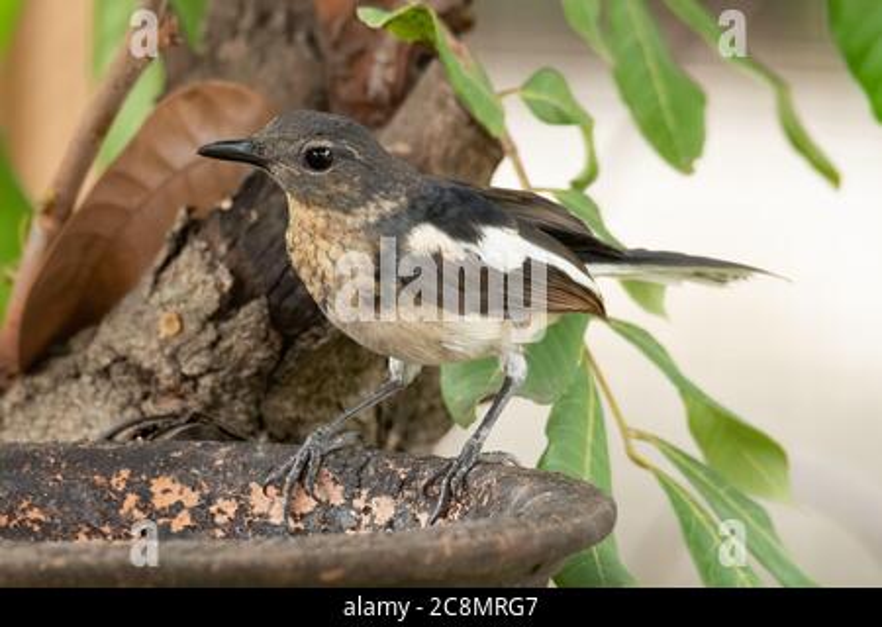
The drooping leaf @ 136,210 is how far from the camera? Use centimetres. ~94.6 cm
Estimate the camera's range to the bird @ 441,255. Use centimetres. ~77.2 cm
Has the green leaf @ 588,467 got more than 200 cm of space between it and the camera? No
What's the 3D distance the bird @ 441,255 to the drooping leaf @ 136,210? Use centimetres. ~21.1 cm
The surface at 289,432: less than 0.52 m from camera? No
